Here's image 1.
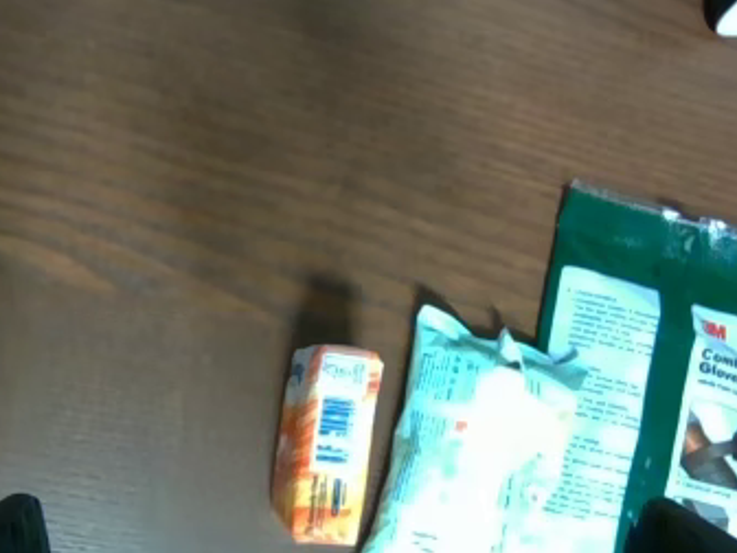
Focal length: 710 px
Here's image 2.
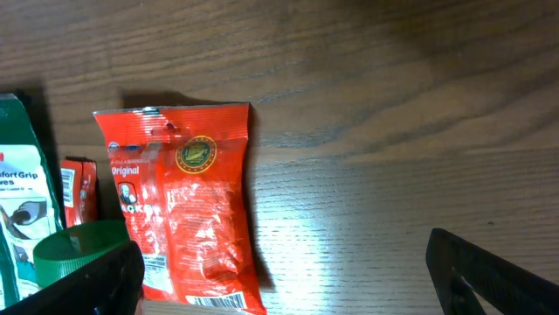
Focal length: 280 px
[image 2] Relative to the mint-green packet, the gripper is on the right.
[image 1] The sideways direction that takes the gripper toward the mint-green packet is right.
